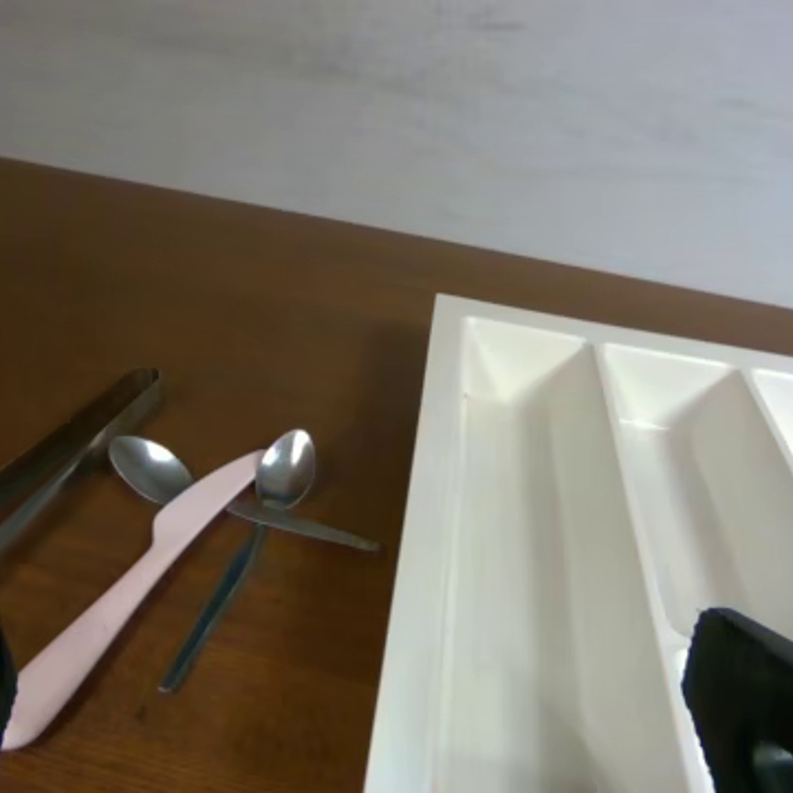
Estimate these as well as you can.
Would rotating the camera to the left push the pink knife @ (x=51, y=675) further from the centre of view?
=> No.
Sweeping across the picture rightward, which of the pink knife @ (x=51, y=675) or the spoon @ (x=287, y=472) gets touched first?
=> The pink knife.
